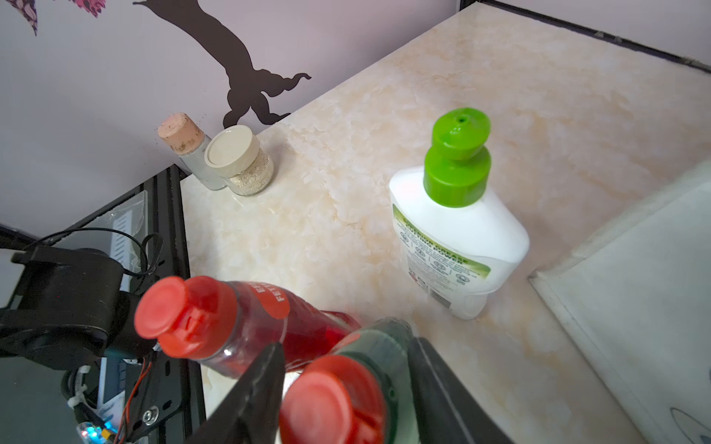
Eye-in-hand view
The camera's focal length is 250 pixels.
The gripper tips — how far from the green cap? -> Approx. 8.9 cm
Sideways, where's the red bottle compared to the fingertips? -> 5.2 cm to the left
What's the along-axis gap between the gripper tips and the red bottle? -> Approx. 0.6 cm
